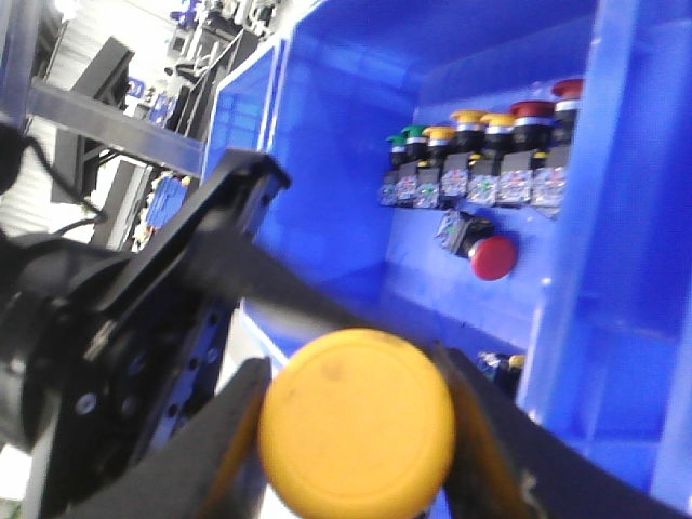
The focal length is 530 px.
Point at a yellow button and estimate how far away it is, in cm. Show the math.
Position in the image: (357, 422)
Edge pixels: (260, 423), (453, 423)
Apparent size = 453 - 260 = 193 px
True size ≈ 3.6 cm
Distance = focal length * true size / apparent size = 530 * 3.6 / 193 = 9.9 cm
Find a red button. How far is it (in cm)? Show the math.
Position in the image: (493, 254)
Edge pixels: (471, 264), (516, 251)
Apparent size = sqrt((516 - 471)^2 + (264 - 251)^2) = 47 px
True size ≈ 3.6 cm
Distance = focal length * true size / apparent size = 530 * 3.6 / 47 = 40.6 cm
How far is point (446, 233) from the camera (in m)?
0.474
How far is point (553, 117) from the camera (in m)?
0.389
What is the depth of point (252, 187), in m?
0.194
